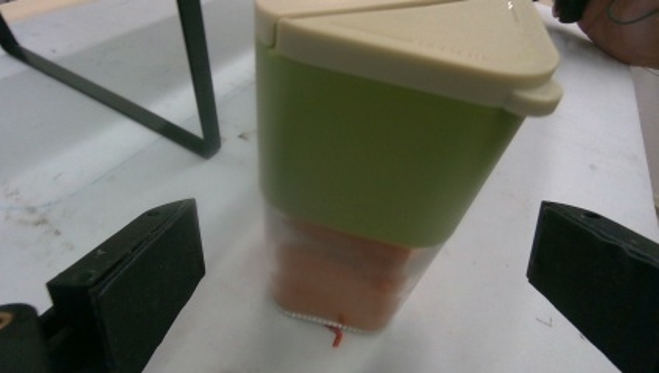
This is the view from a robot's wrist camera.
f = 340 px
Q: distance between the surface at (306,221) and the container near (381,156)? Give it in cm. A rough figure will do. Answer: Somewhere around 3 cm.
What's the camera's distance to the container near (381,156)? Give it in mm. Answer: It's 73 mm away.
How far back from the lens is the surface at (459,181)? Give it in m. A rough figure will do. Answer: Approximately 0.08 m.
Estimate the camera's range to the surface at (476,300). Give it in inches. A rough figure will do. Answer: 7 in or so.
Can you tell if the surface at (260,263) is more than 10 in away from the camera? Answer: Nope.
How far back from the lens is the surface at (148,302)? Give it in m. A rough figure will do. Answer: 0.07 m from the camera.
